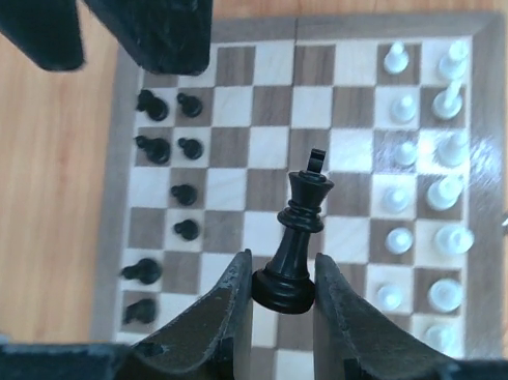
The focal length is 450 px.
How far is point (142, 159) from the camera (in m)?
0.338
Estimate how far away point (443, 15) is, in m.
0.307
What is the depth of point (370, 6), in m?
0.344
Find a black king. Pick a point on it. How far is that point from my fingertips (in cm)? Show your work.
Where the fingertips would meet: at (285, 264), depth ≈ 14.9 cm
Black king: at (302, 217), depth ≈ 12.3 cm
Ahead = object depth - fingertip depth = 12.3 - 14.9 = -2.6 cm
Right of the fingertips ≈ 0.5 cm
Down from the fingertips ≈ -1.6 cm
Straight-line distance = √(ahead² + right² + down²) = √((-2.6)² + 0.5² + (-1.6)²) = 3.1 cm
